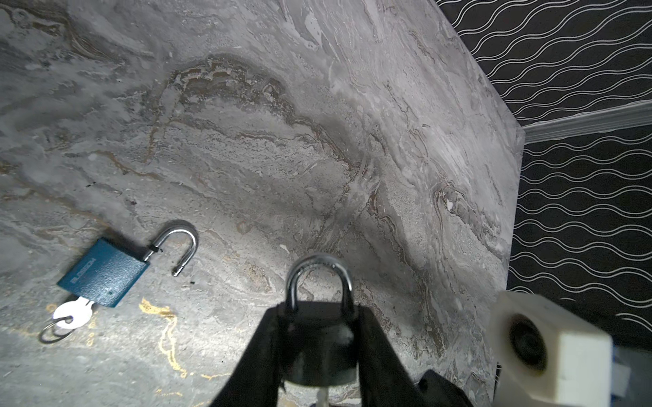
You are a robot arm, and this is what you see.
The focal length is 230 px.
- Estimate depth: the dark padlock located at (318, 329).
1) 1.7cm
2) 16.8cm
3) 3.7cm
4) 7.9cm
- 4
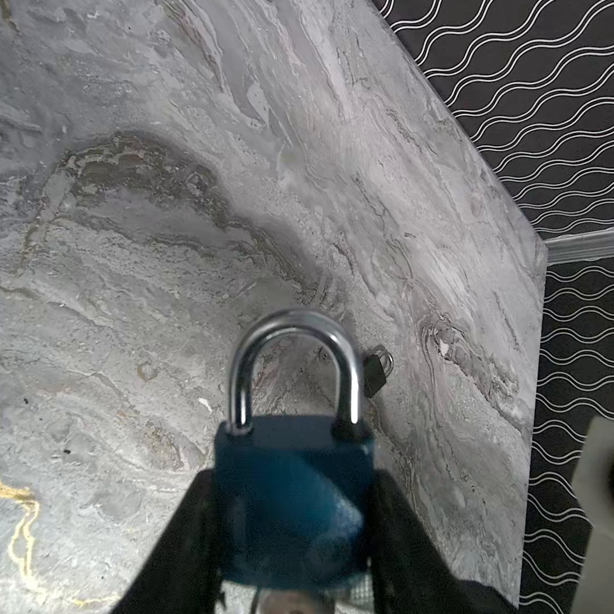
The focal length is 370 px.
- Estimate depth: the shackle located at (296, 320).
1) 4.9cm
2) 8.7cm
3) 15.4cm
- 2
